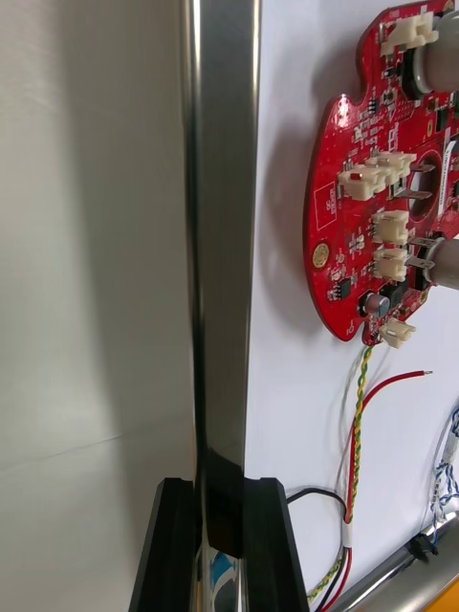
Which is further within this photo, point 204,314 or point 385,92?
point 385,92

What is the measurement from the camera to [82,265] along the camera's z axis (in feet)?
0.354

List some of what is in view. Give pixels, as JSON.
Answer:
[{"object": "circuit board", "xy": [382, 211]}]

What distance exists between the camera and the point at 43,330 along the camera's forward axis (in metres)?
0.109

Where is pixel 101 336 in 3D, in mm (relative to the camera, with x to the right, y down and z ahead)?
(-38, 10, 118)

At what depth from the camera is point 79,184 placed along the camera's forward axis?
3.94 inches

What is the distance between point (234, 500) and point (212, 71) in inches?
3.57

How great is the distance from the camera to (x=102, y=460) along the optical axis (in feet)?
0.445

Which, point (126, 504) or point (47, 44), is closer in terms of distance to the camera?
point (47, 44)

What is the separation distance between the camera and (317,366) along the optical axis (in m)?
0.190

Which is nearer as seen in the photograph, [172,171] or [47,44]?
[47,44]

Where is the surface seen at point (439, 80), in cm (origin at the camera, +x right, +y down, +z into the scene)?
(7.7, -7.9, 13.2)

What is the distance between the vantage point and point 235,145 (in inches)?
2.59

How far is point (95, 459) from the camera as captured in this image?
0.439 feet

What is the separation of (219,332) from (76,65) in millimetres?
73

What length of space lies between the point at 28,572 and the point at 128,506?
41mm

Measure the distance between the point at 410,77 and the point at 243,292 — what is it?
11.6 cm

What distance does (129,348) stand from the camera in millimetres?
125
